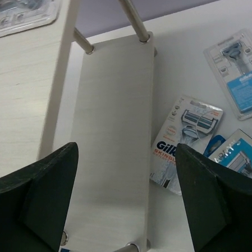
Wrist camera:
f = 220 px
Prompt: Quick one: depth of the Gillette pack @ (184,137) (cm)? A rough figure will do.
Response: 47

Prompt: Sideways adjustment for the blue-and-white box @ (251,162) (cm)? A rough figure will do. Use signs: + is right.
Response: 23

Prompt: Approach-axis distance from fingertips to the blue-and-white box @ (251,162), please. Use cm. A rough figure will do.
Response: 11

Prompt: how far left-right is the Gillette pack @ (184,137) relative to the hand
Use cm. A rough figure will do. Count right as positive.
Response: 13

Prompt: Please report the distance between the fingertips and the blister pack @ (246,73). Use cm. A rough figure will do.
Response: 40

